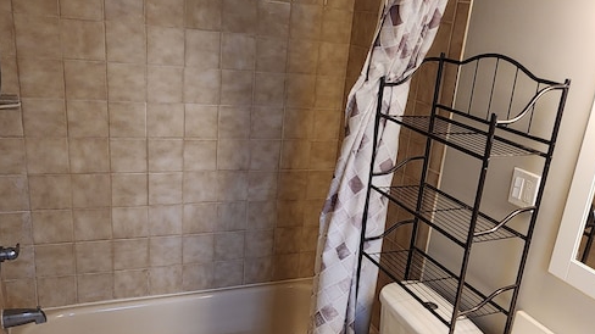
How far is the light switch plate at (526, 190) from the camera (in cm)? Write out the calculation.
Opposite edges: (528, 171), (519, 208)
True size ≈ 11.1 cm
Apparent size = √((528 - 519)² + (208 - 171)²) = 38 px
Focal length ≈ 580 px
Depth = focal length × true size / apparent size = 580 × 11.1 / 38 = 169.4 cm
